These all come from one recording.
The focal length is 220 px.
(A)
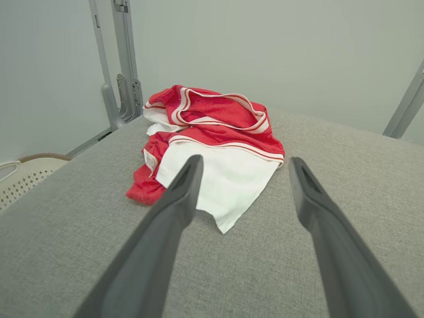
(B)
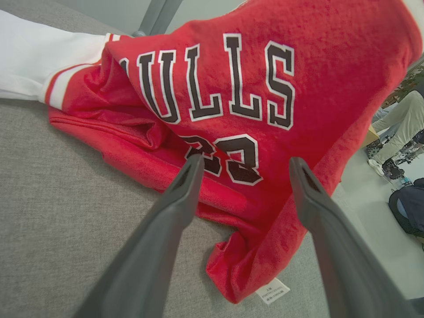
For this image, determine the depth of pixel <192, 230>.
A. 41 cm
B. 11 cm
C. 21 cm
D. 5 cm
C
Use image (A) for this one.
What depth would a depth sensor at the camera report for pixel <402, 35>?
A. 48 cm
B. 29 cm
A
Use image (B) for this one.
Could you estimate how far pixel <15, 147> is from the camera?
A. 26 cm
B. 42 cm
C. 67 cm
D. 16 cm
D
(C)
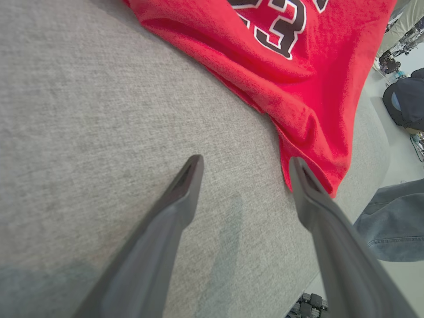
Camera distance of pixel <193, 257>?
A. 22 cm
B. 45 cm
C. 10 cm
C
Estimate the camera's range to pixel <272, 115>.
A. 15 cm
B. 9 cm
A
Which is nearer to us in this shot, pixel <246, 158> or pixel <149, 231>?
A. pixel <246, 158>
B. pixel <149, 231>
B
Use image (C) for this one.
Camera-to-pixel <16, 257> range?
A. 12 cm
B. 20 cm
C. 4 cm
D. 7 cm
D
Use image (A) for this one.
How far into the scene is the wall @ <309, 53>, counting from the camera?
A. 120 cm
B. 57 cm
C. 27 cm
B
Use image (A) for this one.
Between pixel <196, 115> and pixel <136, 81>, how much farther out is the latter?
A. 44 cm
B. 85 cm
A
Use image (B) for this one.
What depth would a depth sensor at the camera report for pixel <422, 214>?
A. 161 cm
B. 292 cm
A
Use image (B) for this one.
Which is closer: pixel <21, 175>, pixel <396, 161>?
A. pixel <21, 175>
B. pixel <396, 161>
A
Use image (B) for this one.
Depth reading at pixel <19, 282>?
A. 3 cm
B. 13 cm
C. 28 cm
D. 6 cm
B
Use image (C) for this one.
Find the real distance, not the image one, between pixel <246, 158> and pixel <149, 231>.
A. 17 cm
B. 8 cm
B
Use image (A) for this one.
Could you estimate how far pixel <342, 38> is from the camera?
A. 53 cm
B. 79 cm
A
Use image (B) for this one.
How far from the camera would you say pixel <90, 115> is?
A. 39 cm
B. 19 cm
B
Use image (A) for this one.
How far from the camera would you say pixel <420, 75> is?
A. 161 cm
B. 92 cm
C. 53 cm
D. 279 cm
C
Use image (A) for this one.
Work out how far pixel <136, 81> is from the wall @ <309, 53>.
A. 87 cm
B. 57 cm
B
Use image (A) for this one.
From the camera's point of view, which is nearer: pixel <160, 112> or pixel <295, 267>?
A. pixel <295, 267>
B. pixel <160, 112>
A
